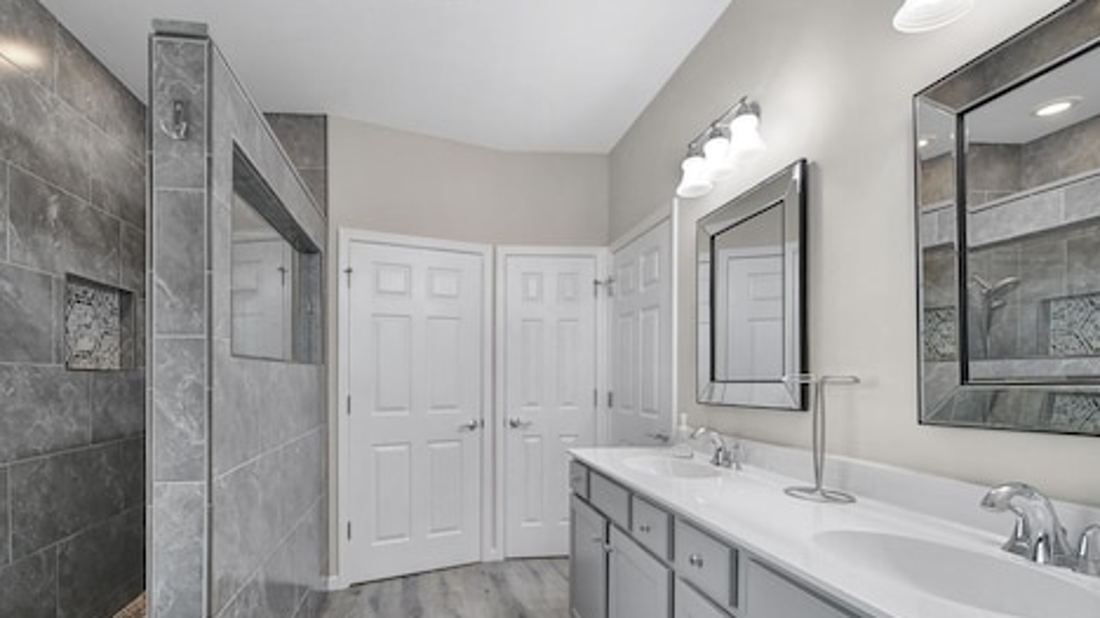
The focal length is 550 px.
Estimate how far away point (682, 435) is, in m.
2.44
